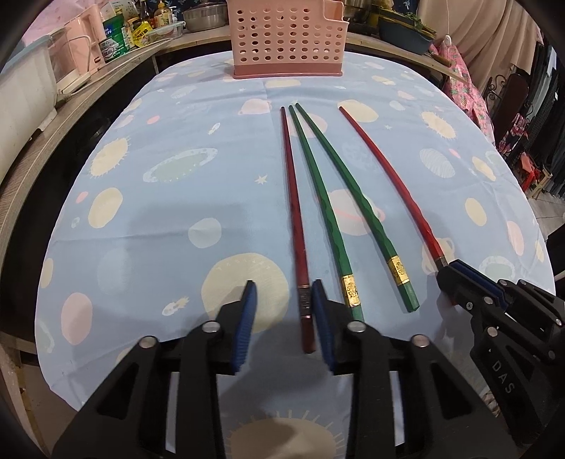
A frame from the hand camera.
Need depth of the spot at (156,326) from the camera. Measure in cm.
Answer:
11.1
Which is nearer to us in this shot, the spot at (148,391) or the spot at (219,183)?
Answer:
spot at (148,391)
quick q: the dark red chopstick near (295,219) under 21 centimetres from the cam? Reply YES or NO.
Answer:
YES.
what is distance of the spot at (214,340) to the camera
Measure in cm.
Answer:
7.0
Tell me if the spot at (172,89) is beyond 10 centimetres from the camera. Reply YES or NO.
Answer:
YES.
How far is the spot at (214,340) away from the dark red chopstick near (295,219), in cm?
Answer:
9.9
